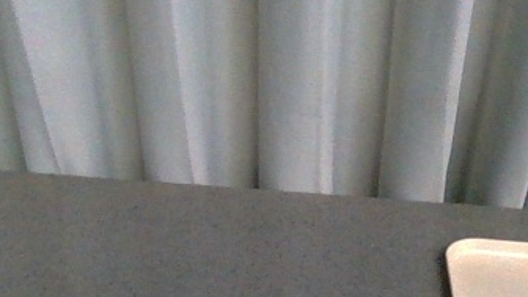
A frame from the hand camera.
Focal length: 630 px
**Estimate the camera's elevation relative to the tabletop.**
30.3 cm

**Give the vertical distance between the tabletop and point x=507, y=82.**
13.6 cm

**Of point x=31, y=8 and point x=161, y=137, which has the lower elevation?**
point x=161, y=137

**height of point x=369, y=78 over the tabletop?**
12.7 cm

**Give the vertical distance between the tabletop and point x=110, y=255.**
0.0 cm

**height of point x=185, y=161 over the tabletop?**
3.4 cm

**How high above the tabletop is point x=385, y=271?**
0.0 cm

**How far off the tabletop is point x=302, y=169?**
3.3 cm

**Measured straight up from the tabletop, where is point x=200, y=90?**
11.0 cm

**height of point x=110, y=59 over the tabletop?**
13.5 cm

